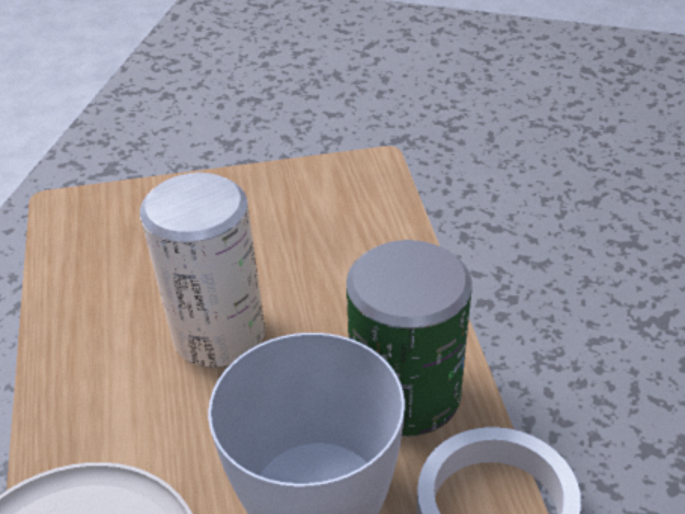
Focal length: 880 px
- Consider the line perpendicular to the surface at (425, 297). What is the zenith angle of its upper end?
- about 0°
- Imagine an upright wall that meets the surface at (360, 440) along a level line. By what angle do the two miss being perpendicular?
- about 78°
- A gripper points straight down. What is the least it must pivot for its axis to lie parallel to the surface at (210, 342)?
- about 0°
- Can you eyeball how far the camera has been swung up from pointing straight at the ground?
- about 48°
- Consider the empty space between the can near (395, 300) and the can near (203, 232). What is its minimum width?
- about 74 mm
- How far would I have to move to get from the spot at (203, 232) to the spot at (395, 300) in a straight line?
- about 123 mm
